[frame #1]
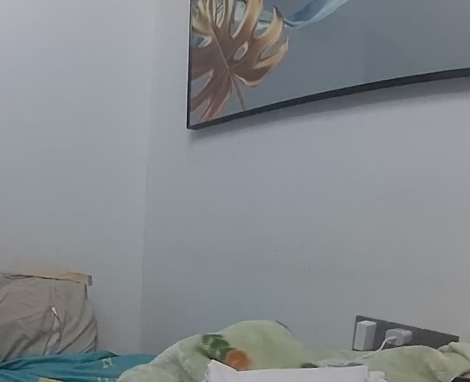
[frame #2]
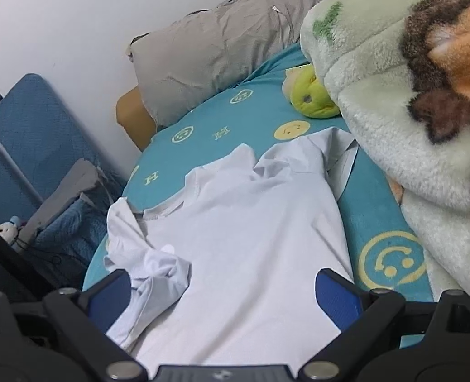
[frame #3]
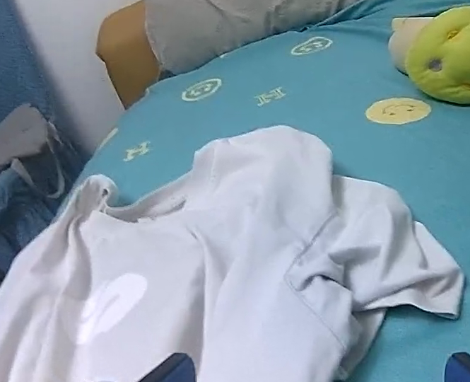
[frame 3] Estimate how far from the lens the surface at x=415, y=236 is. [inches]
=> 12.2 in
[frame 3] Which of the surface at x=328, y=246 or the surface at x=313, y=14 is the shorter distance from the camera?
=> the surface at x=328, y=246
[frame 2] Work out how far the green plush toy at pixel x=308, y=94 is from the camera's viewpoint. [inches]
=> 22.8 in
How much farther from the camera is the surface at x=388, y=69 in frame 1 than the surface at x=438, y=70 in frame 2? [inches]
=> 30.6 in
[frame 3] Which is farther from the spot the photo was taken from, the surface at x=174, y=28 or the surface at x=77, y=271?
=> the surface at x=174, y=28
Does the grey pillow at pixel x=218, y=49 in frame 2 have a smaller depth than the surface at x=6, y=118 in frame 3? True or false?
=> true
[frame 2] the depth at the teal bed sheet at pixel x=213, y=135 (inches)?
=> 31.2 in
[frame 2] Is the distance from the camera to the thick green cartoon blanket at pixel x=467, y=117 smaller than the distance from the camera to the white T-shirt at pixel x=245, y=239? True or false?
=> true
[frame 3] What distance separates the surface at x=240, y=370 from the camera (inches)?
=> 10.3 in
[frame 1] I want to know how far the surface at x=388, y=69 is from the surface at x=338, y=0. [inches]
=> 9.7 in
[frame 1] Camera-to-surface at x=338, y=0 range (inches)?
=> 41.7 in
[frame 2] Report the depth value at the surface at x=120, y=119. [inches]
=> 46.0 in
